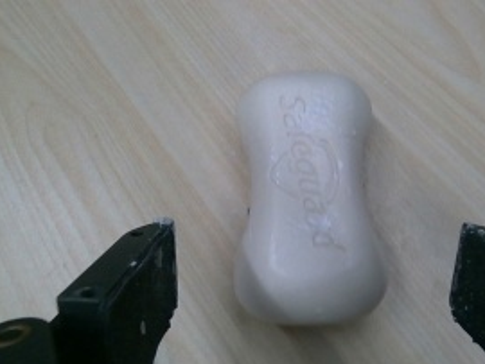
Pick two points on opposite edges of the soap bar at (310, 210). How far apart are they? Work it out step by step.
Real span: about 8.8 cm
Endpoints: (310, 72), (310, 325)
Span in pixels = 325 - 72 = 253 px
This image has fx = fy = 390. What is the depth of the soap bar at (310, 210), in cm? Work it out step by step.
Distance from the camera = focal length * real span / span in pixels = 390 * 8.8 / 253 = 13.6 cm
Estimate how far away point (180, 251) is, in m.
0.153
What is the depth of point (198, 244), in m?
0.154
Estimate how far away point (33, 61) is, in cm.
17.9
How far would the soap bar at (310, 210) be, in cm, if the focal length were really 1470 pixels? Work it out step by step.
Distance from the camera = focal length * real span / span in pixels = 1470 * 8.8 / 253 = 51.1 cm
